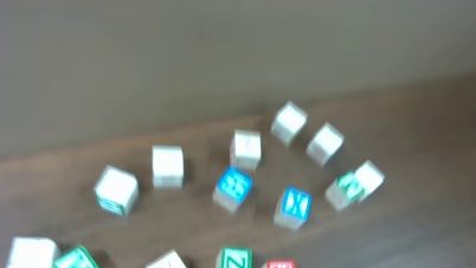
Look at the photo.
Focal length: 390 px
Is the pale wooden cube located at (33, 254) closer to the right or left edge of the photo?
left
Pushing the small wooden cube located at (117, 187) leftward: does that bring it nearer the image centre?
no
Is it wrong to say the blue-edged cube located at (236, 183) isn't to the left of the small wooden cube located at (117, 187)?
no
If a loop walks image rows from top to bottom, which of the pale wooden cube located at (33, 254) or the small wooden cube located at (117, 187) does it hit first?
the small wooden cube
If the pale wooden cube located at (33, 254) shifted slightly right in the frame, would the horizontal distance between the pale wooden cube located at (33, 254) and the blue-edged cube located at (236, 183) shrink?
yes
